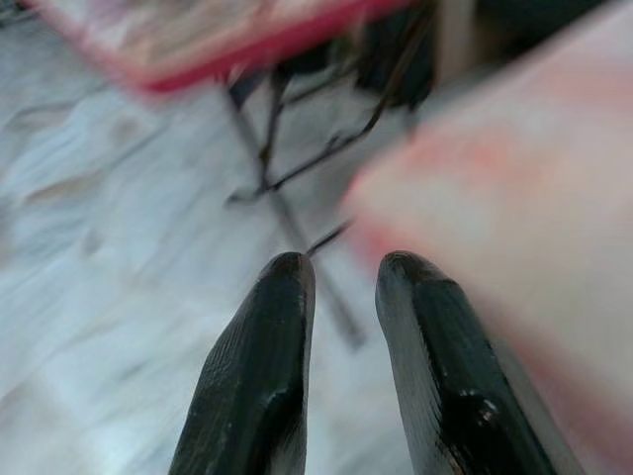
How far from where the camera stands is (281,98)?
0.84 m

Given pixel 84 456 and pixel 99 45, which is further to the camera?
pixel 84 456

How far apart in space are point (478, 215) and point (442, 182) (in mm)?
21

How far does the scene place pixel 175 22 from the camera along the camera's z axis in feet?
0.85

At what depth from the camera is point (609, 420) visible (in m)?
0.09

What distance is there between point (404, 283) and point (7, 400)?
3.839 feet

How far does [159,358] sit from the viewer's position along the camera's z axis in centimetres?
93.1

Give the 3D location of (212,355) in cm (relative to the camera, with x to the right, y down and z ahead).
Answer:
(-1.9, 2.0, 7.0)

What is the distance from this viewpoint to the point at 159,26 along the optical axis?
0.26 metres

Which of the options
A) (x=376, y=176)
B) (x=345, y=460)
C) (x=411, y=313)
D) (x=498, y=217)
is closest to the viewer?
(x=411, y=313)

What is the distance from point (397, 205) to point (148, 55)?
0.632 feet

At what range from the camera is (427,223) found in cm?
14.5

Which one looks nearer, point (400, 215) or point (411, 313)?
point (411, 313)

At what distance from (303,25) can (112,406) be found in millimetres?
894

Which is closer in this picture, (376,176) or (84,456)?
(376,176)

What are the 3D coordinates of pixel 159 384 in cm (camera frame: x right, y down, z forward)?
(-35.7, 32.2, 88.8)

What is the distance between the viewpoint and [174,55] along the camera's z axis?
25.4cm

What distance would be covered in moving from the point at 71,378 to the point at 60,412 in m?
0.08

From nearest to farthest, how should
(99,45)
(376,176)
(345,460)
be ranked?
(376,176)
(99,45)
(345,460)

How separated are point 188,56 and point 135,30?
3.9cm

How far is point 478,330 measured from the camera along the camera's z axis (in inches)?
2.54

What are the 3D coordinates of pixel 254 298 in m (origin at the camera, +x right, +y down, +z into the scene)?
(-0.013, 0.011, 0.078)

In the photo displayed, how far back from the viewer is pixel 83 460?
0.81m
